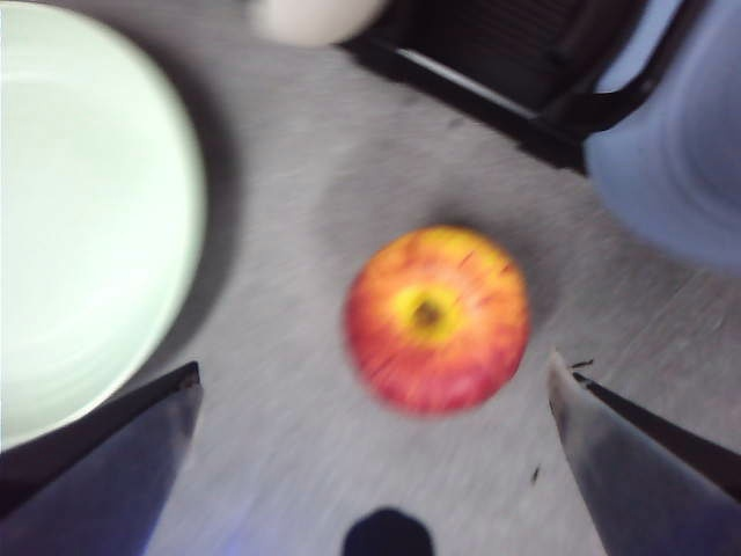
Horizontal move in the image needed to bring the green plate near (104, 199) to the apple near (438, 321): right.
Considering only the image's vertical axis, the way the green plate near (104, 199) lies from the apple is up.
